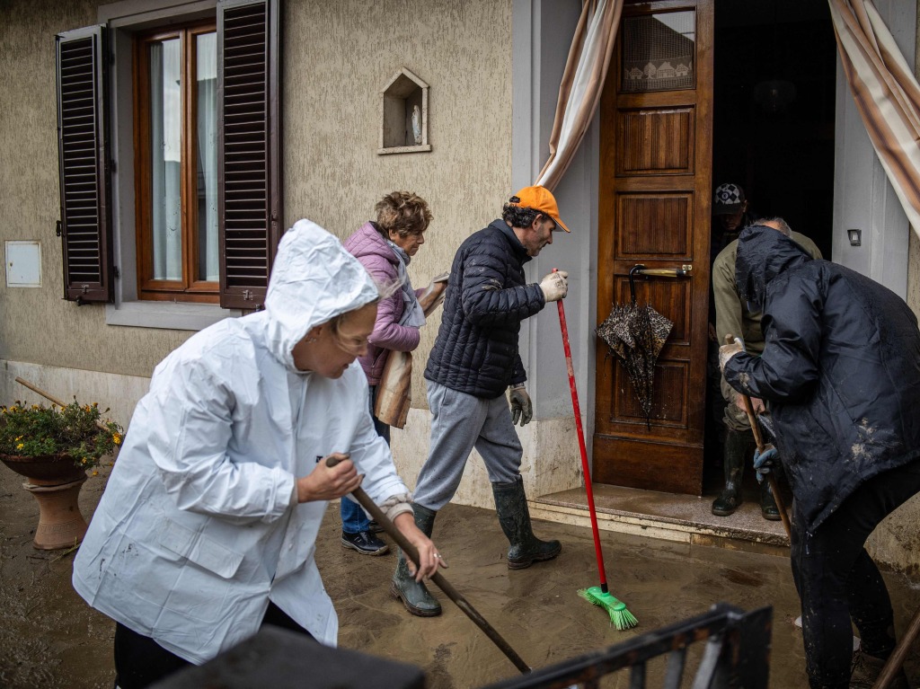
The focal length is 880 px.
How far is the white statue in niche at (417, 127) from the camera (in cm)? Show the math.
Edge pixels: (416, 104), (416, 145)
Real span ≈ 26.6 cm
Span in the image = 145 − 104 = 41 px
Depth = focal length × real span ÷ span in the image = 880 × 26.6 ÷ 41 = 570.9 cm
